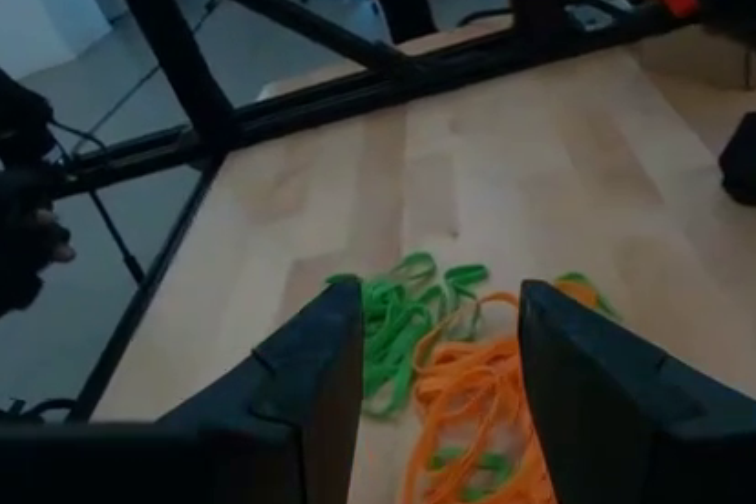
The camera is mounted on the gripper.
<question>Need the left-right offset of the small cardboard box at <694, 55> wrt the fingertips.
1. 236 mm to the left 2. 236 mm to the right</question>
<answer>2.</answer>
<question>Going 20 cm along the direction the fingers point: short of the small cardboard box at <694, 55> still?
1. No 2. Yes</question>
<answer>2.</answer>
